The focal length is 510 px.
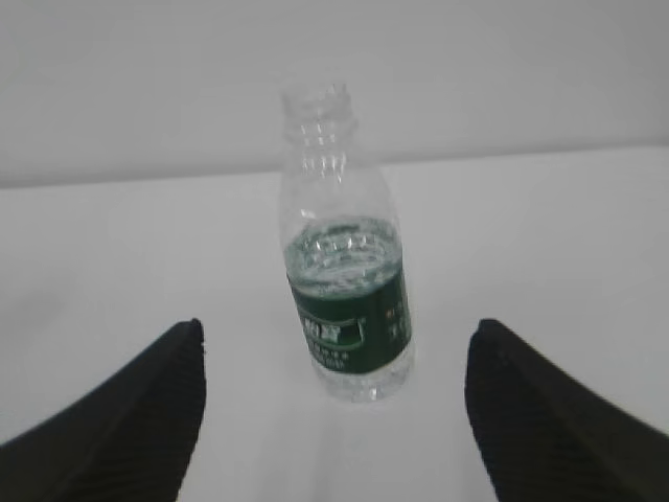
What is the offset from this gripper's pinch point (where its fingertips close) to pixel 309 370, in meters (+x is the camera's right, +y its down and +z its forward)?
(-0.015, 0.058, 0.189)

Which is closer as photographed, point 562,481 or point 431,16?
point 562,481

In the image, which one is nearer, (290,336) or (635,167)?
(290,336)

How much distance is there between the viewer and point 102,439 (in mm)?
73

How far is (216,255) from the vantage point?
1.418 feet

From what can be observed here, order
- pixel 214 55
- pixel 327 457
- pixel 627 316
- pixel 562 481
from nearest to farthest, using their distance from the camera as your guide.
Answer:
pixel 562 481 < pixel 327 457 < pixel 627 316 < pixel 214 55

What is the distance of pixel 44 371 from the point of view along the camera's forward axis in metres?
0.341

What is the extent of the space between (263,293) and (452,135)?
26.5 cm

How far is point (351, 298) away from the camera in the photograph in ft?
0.784

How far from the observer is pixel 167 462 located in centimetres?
9.8

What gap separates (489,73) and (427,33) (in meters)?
0.070

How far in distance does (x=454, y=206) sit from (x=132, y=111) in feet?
1.154

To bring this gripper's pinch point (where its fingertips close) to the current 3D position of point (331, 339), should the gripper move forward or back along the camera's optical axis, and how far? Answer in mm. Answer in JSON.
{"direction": "forward", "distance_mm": 134}

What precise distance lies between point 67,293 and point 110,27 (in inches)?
10.09

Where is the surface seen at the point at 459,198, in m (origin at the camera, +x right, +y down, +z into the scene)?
(0.109, -0.030, 0.457)

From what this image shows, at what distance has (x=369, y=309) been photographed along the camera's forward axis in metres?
0.244

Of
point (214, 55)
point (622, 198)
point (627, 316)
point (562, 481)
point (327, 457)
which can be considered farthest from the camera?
point (214, 55)

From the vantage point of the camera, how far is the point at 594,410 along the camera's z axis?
80 millimetres

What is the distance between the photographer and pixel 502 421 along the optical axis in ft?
0.324

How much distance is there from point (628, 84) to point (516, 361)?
1.541 feet

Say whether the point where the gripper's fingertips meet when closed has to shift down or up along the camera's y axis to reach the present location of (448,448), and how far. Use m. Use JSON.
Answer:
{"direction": "down", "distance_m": 0.081}

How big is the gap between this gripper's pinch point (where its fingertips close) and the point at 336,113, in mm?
119

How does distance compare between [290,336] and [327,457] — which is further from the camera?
[290,336]

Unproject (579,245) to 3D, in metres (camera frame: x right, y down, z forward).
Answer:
(0.177, 0.009, 0.377)

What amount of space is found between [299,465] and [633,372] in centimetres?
18.3

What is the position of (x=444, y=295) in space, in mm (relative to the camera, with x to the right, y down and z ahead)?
(74, 43, 352)

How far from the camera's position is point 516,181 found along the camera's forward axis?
1.531 feet
